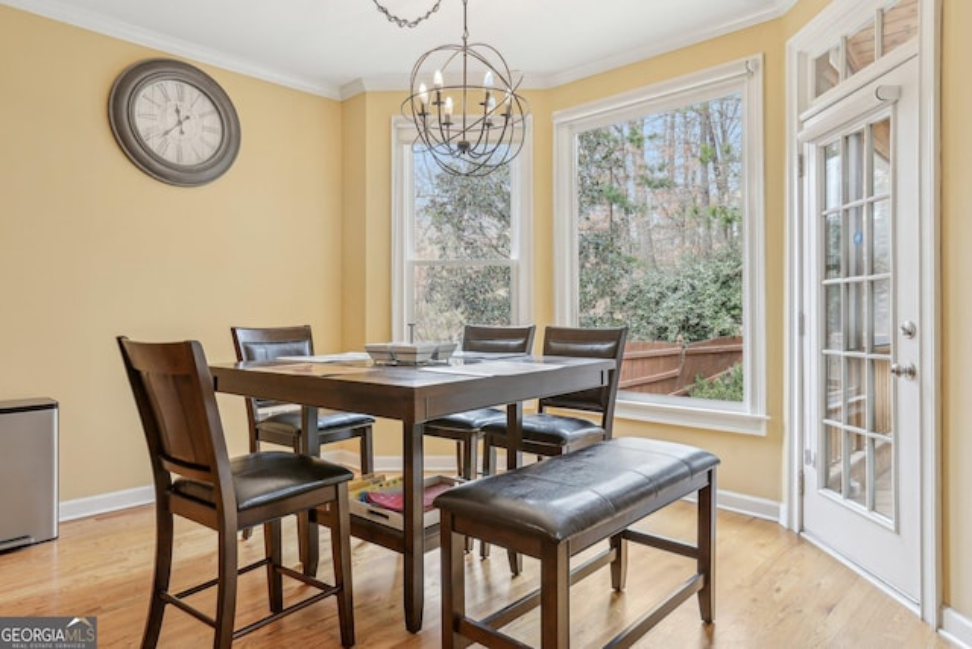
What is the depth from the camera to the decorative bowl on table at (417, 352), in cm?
236.5
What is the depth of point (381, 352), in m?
2.430
